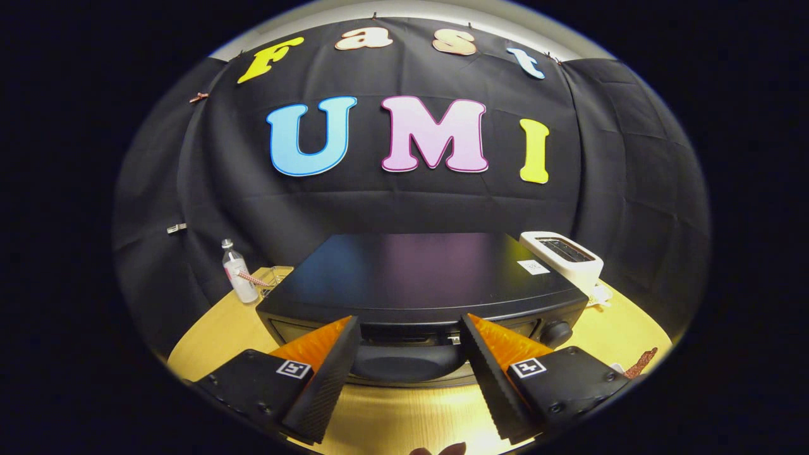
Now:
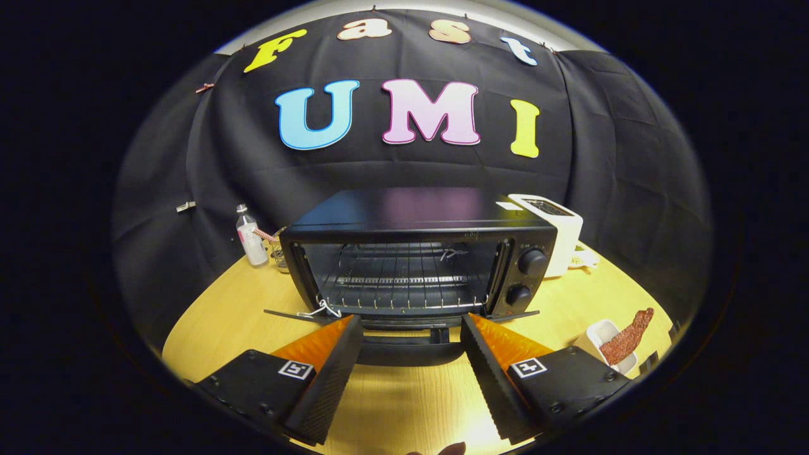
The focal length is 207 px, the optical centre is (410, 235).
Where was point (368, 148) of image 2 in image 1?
[366, 175]
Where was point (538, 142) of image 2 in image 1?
[548, 166]
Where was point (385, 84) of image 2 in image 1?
[385, 102]
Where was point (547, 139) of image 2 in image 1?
[556, 162]
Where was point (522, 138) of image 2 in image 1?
[531, 162]
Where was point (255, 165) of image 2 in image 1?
[246, 190]
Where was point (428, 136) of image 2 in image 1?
[432, 163]
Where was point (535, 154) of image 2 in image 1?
[544, 179]
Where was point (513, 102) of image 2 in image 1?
[522, 122]
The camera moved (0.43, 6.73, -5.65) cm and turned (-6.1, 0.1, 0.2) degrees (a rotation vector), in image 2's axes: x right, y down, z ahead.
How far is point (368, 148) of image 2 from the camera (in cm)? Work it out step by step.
Same point in image 1: (366, 175)
Lens distortion: too large to triangulate
Estimated depth ≈ 64.6 cm
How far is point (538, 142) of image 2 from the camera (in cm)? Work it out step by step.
Same point in image 1: (548, 166)
Lens distortion: too large to triangulate
Estimated depth ≈ 70.2 cm
